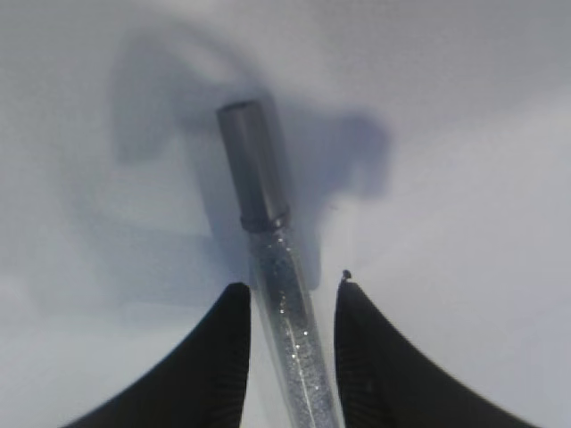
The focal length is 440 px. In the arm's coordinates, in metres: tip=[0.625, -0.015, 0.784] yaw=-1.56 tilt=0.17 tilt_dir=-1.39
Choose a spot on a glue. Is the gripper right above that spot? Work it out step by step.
Glue: pixel (277, 294)
Spot straight below the gripper: (288, 296)
Gap right in the image ≈ -0.003 m
Gap up in the image ≈ 0.000 m
Image right, in the arm's axes = (cos(yaw), sin(yaw)) = (cos(-1.56), sin(-1.56)) = (0.011, -1.000)
Image up, in the arm's axes = (-sin(yaw), cos(yaw)) = (1.000, 0.011)
Move = gap right × image right + gap up × image up = -0.003 × (0.011, -1.000) + 0.000 × (1.000, 0.011) = (0.000, 0.003) m
Goal = tip + move = (0.625, -0.015) + (0.000, 0.003) = (0.625, -0.012) m
Distance to move = √(0.000² + 0.003²) = 0.003 m
Lined up (within 0.02 m)? 0.003 < 0.02, so yes
